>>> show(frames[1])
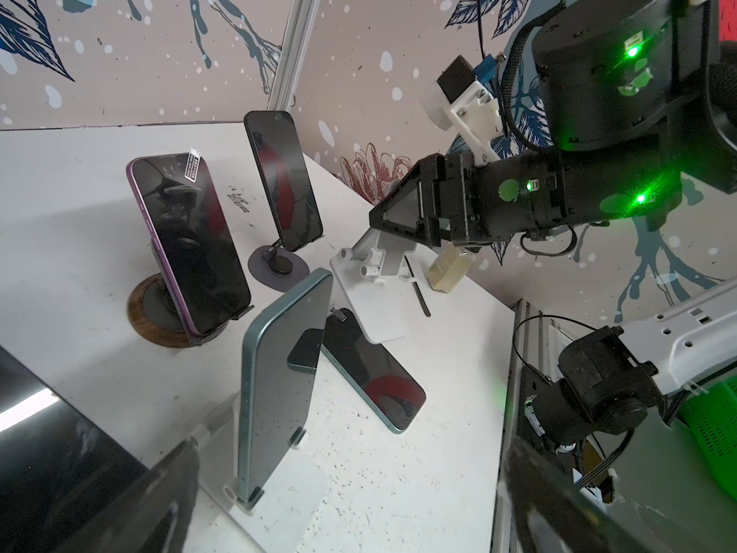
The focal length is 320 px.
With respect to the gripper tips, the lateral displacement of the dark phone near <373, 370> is 3 cm right.
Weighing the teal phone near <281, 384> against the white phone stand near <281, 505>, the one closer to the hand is the teal phone.
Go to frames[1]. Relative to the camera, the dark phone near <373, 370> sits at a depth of 37 cm.
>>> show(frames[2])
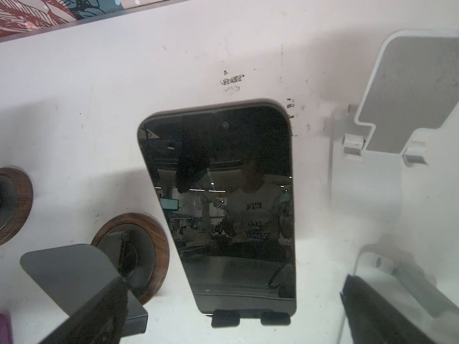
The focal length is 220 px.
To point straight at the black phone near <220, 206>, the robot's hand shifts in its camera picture up.
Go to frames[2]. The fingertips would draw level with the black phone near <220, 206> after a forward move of 3 cm.
